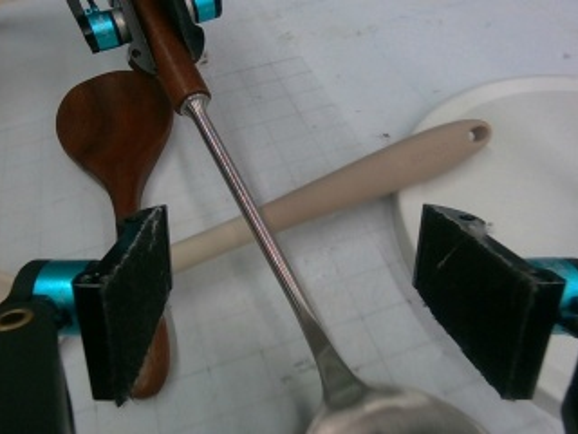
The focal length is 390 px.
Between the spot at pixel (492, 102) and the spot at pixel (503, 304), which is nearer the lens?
spot at pixel (503, 304)

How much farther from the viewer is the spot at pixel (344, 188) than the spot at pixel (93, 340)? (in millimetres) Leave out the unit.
118

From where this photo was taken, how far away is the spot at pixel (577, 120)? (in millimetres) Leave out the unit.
236

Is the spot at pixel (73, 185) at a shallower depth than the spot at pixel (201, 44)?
No.

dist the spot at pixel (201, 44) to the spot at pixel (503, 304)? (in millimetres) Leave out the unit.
159

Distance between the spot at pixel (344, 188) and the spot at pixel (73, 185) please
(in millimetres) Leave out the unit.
159

